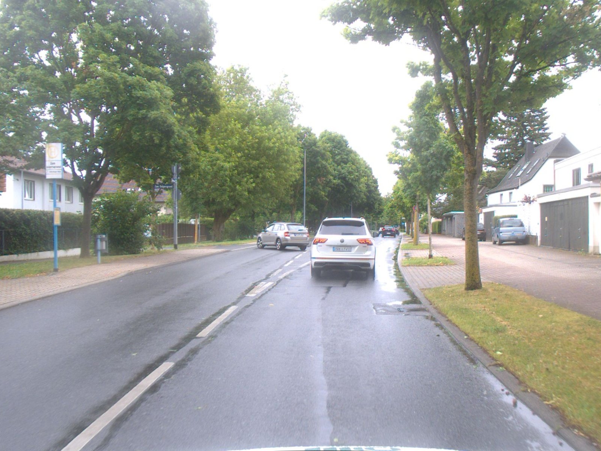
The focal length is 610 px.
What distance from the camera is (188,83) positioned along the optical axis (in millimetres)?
22899

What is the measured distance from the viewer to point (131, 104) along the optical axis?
66.7ft

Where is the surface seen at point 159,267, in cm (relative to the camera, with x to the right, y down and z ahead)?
(-439, 124, 1909)

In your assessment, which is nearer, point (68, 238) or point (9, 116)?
point (9, 116)

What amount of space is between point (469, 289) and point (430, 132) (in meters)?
13.4

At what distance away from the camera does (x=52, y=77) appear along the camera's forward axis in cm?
2055

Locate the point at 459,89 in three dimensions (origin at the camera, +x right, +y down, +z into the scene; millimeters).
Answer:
(3542, -2883, 13386)

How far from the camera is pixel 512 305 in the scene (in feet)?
33.1

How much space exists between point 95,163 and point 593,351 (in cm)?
1898

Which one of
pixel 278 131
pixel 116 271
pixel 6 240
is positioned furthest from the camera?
pixel 278 131

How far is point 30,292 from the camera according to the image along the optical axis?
1218cm

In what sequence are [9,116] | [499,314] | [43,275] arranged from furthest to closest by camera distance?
[9,116] → [43,275] → [499,314]

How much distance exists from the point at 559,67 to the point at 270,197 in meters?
40.9

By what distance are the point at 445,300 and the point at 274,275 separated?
6833 millimetres

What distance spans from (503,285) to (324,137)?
204 feet

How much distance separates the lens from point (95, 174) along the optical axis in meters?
23.2

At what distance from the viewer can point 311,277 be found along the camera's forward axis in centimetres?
1607

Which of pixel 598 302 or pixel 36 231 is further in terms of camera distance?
pixel 36 231

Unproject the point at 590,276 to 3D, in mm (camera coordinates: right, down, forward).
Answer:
(6792, 1130, 13999)

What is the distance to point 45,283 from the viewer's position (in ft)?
45.2

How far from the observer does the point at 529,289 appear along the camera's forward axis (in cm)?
1218

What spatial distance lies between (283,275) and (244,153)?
33232mm
